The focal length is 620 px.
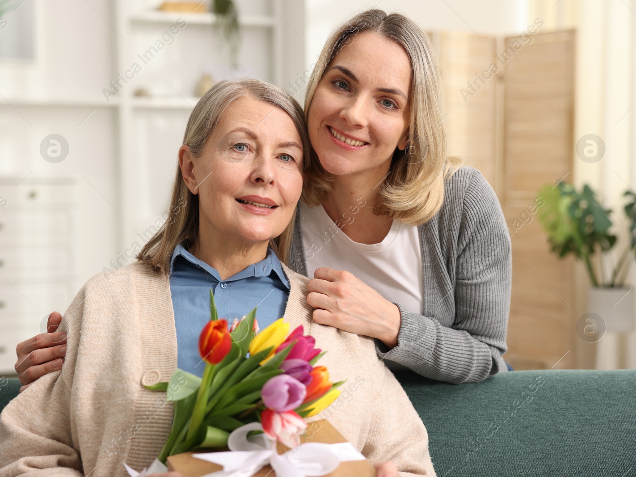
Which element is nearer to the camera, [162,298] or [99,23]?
[162,298]

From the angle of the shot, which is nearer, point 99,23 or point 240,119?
point 240,119

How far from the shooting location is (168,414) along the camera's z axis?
116cm

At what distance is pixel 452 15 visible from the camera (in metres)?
4.45

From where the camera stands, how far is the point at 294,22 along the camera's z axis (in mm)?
4365

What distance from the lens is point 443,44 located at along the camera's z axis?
13.1ft

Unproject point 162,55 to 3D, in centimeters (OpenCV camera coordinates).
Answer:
(-113, -133, 449)

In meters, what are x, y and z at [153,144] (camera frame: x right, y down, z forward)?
(-1.20, -0.69, 4.53)

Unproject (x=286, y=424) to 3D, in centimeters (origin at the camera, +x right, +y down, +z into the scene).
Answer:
(-4, 26, 87)

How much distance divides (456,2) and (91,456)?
4153 mm

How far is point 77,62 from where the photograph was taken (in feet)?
14.1

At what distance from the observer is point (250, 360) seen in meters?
0.96

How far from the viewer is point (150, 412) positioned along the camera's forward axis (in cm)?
116

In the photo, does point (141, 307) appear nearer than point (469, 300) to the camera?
Yes

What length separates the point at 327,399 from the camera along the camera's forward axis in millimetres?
971

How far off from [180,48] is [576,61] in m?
2.73

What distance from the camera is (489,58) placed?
13.6 feet

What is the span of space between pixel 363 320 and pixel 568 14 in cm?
380

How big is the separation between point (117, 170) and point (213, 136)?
3.26 metres

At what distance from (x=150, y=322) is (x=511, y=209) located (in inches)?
135

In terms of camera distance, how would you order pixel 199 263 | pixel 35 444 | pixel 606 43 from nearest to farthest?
pixel 35 444, pixel 199 263, pixel 606 43

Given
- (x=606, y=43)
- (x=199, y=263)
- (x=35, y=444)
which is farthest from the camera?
(x=606, y=43)

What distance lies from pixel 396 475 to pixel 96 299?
0.71m
